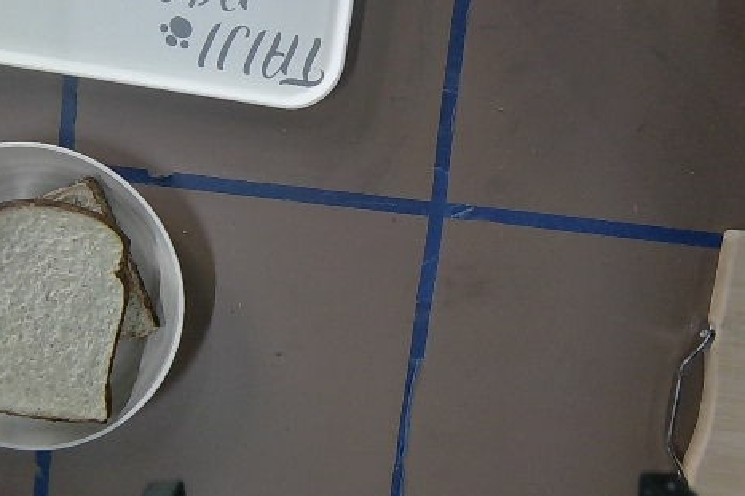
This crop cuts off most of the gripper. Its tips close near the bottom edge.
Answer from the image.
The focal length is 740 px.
| lateral correction for the bread located at (x=35, y=302) | Left. |
| the bread located at (x=35, y=302) forward distance from tips along the tool axis | 29.2 centimetres. |
